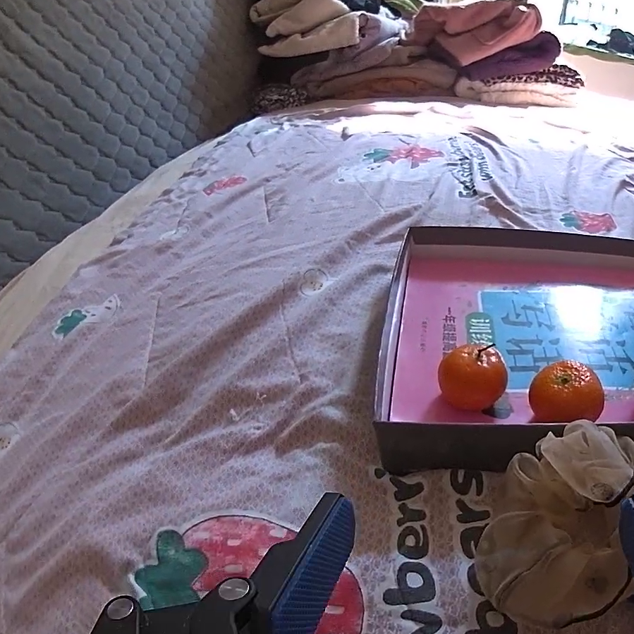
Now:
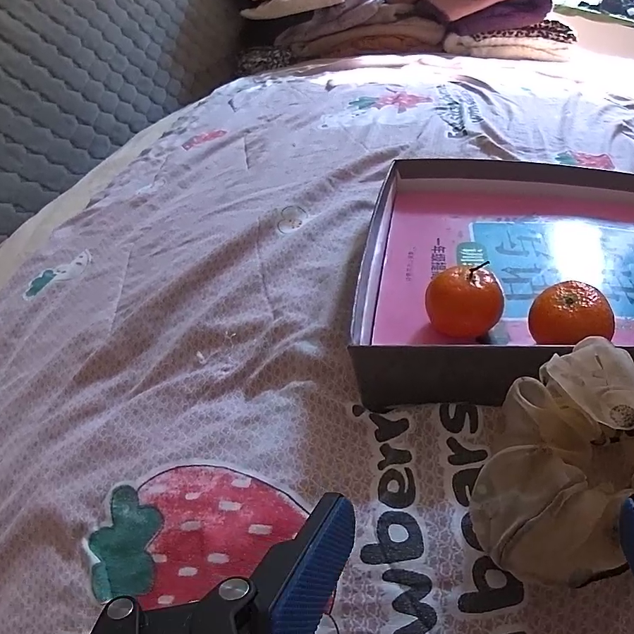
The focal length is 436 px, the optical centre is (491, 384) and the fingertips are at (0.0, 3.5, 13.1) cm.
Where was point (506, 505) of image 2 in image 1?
[503, 560]
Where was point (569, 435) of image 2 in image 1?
[558, 503]
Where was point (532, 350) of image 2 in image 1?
[529, 428]
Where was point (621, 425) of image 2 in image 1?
[600, 499]
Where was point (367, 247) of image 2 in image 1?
[385, 321]
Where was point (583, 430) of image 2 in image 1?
[570, 499]
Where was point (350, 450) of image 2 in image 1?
[372, 507]
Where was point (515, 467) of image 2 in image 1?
[512, 529]
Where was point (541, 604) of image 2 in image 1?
out of view
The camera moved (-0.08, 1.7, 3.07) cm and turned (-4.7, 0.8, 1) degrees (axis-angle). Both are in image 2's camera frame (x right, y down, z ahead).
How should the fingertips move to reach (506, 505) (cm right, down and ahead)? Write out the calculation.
Same point in image 1: (503, 560)
Lens distortion: too large to triangulate
Depth by eye ≈ 13.8 cm
Right of the camera = (x - centre x) * depth / focal length = (506 - 491) * 13.8 / 436 = 0.5 cm
Down from the camera = (y - centre y) * depth / focal length = (505 - 384) * 13.8 / 436 = 3.8 cm
From the fingertips = (right, down, depth) - fingertips = (0.5, 3.8, 13.8) - (0.0, 3.5, 13.1) = (0.5, 0.3, 0.7) cm
Is that point where the fingertips would close? maybe
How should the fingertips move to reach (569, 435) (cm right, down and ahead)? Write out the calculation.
Same point in image 1: (558, 503)
Lens distortion: too large to triangulate
Depth by eye ≈ 14.4 cm
Right of the camera = (x - centre x) * depth / focal length = (569 - 491) * 14.4 / 436 = 2.6 cm
Down from the camera = (y - centre y) * depth / focal length = (435 - 384) * 14.4 / 436 = 1.7 cm
From the fingertips = (right, down, depth) - fingertips = (2.6, 1.7, 14.4) - (0.0, 3.5, 13.1) = (2.6, -1.8, 1.3) cm
Is that point where the fingertips would close? no
